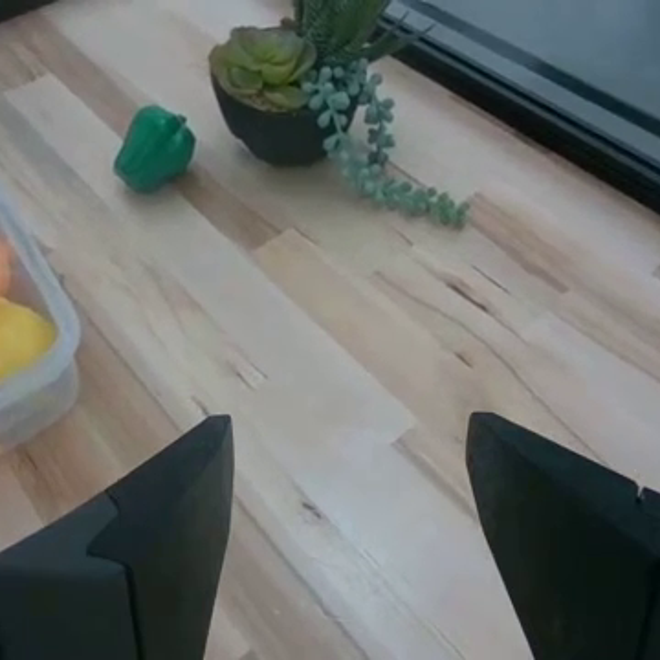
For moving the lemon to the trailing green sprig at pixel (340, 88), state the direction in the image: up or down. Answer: Up
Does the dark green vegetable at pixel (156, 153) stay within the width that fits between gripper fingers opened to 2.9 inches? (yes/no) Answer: Yes
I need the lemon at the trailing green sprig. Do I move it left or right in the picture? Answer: Right
